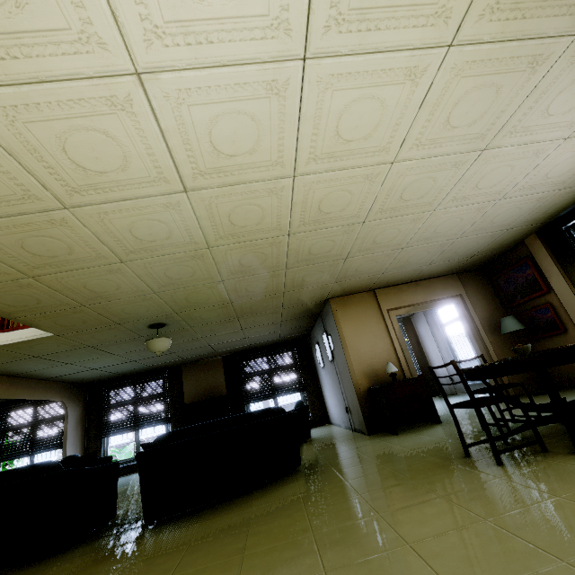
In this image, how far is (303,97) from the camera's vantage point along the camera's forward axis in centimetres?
202

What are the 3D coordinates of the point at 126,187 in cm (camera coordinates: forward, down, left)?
(239, -83, 134)

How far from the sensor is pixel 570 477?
6.49 ft

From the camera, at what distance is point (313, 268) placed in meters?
4.73

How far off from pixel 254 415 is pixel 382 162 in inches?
135

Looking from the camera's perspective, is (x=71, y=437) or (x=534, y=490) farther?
(x=71, y=437)

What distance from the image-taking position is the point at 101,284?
3.72 meters

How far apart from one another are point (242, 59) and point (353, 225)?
2393mm

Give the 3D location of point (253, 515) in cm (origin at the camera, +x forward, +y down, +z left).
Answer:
(271, 214, 32)

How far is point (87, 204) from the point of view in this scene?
2.47 metres

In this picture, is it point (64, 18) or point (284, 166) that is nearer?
point (64, 18)

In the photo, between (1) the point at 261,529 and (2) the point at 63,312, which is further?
(2) the point at 63,312

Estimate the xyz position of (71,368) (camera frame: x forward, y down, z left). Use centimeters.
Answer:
(707, 200, 531)

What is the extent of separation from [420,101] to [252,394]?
885 centimetres

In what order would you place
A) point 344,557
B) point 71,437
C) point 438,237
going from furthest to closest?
point 71,437, point 438,237, point 344,557

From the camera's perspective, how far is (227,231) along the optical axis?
3.27m

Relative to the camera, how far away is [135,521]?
11.3ft

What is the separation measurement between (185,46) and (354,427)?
6.72 meters

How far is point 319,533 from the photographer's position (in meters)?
2.04

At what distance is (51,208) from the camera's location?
2428 millimetres

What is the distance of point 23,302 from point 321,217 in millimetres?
3953

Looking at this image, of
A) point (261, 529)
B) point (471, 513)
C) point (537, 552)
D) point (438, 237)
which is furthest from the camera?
point (438, 237)

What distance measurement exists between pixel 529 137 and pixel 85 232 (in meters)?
4.54
